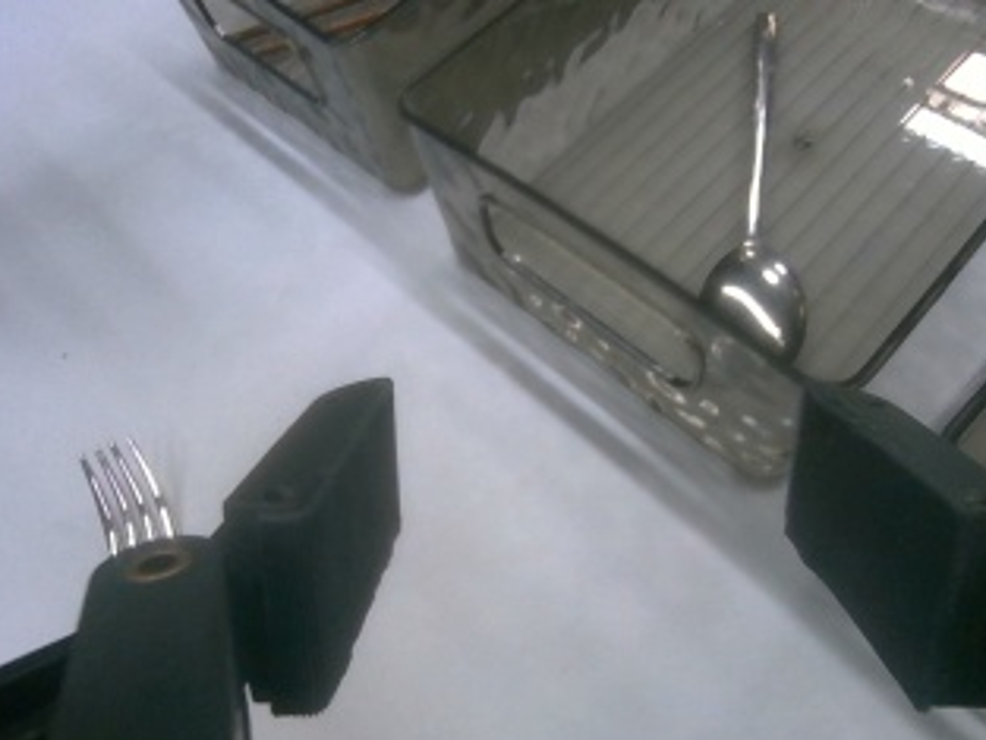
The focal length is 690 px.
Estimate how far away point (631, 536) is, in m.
0.216
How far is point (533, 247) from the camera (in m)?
0.211
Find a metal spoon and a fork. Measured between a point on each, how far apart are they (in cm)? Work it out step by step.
Metal spoon: at (751, 294), depth ≈ 24.4 cm
Fork: at (130, 508), depth ≈ 24.0 cm
Offset in the image plane ≈ 23.3 cm
Depth offset = 24.4 - 24.0 = 0.4 cm
Distance = √(offset in the image plane² + depth offset²) = √(23.3² + 0.4²) = 23.3 cm
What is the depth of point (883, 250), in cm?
25.0
